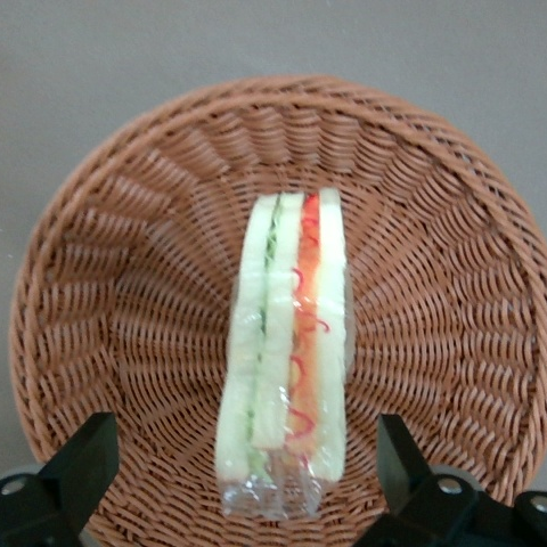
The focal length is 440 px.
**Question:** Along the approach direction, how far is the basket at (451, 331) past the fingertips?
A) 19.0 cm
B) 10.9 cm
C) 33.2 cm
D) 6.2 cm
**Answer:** B) 10.9 cm

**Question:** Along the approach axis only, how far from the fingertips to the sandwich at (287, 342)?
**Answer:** 1.8 cm

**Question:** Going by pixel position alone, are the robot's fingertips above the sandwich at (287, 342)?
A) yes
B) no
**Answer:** B) no

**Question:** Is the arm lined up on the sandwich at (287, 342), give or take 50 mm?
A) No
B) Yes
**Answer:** B) Yes

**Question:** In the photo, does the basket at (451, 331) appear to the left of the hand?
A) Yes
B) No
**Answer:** B) No

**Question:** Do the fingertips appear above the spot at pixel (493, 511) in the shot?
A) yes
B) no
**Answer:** A) yes

